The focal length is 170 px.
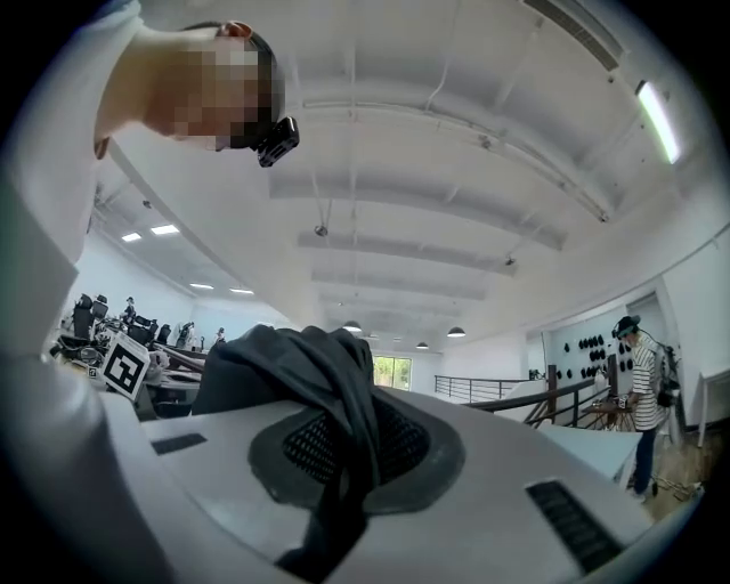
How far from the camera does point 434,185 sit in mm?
2140

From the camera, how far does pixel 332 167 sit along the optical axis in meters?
2.041

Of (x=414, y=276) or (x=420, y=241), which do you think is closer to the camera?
(x=420, y=241)

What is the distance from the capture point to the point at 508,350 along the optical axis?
3.872 metres

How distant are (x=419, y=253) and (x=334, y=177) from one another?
91.44 inches

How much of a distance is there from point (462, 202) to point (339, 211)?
2.061m

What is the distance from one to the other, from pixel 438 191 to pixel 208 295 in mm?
7807

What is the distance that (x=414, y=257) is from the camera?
3.644 meters

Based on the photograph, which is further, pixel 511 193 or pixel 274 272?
pixel 274 272

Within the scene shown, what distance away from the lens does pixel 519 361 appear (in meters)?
3.435

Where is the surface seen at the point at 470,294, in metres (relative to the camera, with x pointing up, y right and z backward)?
(0.100, 3.280, -4.856)

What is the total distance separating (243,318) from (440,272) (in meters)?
6.941

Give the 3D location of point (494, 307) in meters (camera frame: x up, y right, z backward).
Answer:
(-0.277, 3.866, -4.431)

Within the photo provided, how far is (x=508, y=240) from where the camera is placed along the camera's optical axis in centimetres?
283.6

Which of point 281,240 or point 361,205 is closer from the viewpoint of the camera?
point 361,205

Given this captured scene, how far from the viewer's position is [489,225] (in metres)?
2.365

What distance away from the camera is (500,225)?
2.358 metres

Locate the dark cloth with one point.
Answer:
(298,367)
